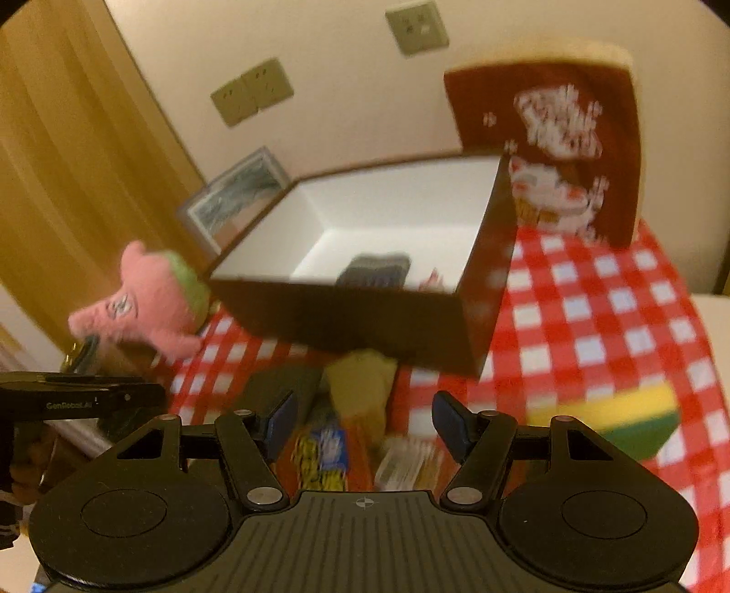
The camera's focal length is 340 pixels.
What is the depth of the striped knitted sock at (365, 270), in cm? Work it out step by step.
Real size ≈ 9.1 cm
Edges: (342, 270), (409, 270)
Size in pixels = 409 - 342 = 67 px
Distance = focal length × real size / size in pixels = 340 × 9.1 / 67 = 46.2 cm
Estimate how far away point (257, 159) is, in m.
0.61
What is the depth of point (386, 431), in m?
0.30
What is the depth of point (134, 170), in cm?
52.7
